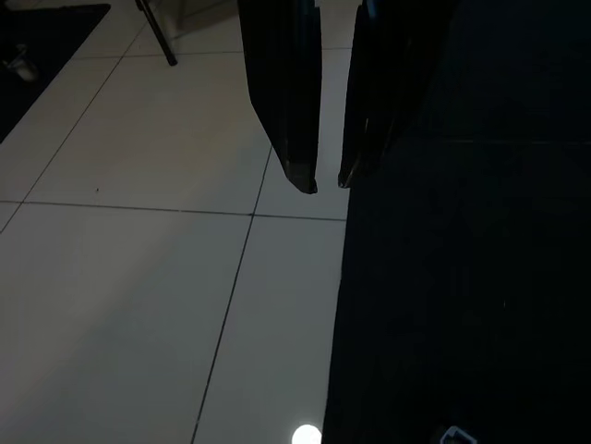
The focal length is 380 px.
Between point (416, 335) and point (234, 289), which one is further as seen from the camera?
point (234, 289)

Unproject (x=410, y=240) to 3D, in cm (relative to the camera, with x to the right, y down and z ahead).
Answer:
(16.1, 3.1, 52.7)

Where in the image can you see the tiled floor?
(139, 277)

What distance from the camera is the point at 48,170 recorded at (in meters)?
0.829

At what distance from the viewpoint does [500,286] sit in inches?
18.47

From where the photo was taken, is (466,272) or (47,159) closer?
(466,272)

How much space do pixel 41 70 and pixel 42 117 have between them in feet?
0.579

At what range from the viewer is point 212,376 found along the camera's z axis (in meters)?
0.511

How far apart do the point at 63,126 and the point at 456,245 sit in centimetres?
87.6

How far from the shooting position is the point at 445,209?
543 mm

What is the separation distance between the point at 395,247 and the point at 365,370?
17.2 centimetres

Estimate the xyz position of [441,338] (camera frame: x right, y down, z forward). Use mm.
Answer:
(173, 142, 444)

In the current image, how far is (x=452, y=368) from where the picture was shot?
42.2 centimetres

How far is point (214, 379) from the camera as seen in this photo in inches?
19.97

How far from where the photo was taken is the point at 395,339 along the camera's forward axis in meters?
0.453

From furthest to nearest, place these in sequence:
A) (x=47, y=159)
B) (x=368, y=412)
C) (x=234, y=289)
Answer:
(x=47, y=159) → (x=234, y=289) → (x=368, y=412)

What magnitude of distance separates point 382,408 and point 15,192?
2.812 feet

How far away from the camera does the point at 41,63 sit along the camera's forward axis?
3.260 ft
